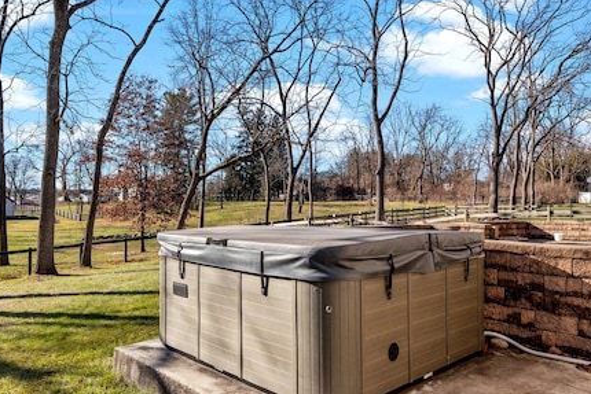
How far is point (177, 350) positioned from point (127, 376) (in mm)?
482

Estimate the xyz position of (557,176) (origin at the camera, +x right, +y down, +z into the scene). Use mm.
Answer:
(28940, -2258, 55415)

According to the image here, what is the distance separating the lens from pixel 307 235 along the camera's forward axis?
13.5 feet

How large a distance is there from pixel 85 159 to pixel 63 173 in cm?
116

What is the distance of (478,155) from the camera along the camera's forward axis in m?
48.7

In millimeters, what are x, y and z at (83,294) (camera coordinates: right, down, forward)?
(-3334, 1533, 6954)

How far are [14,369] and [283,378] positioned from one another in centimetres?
274

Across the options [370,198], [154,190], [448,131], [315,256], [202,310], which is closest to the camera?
[315,256]

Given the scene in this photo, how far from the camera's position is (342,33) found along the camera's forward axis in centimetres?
1810

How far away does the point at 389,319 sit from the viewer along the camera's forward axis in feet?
10.8

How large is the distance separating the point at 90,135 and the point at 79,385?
62.6ft

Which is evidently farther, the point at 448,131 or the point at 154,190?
the point at 448,131

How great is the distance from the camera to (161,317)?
4288 millimetres

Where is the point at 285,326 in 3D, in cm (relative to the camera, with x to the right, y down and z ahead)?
(-8, 86, 310)

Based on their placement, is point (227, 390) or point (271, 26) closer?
point (227, 390)

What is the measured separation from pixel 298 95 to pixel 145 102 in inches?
302

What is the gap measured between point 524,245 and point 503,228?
669 cm

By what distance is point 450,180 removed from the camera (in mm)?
57561

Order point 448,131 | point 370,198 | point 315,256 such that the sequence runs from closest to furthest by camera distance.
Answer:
point 315,256 < point 370,198 < point 448,131

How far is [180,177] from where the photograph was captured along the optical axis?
24153mm

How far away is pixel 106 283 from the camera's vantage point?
26.0ft

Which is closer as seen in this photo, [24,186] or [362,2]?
[362,2]

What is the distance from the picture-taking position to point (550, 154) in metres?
48.9
